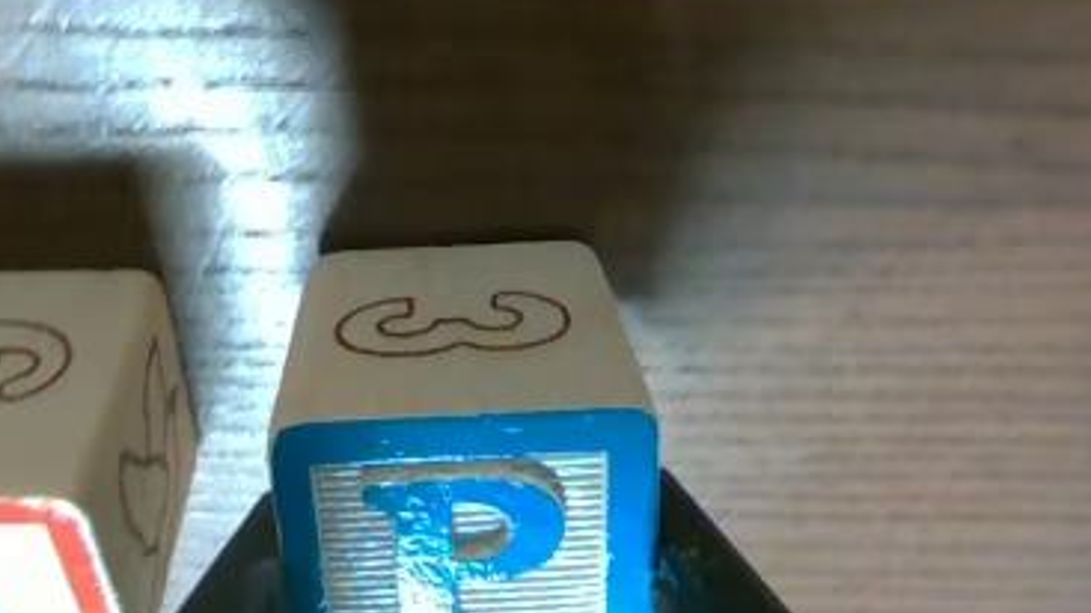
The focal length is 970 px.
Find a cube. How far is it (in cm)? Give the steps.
Position in the image: (462, 453)
Edge pixels: (275, 483), (658, 468)
Apparent size = √((658 − 275)² + (483 − 468)²) = 383 px
Actual size ≈ 3.0 cm
Depth = focal length × actual size / apparent size = 970 × 3.0 / 383 = 7.6 cm
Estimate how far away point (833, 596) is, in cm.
13.7
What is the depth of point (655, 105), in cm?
9.3
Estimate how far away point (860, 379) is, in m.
0.11
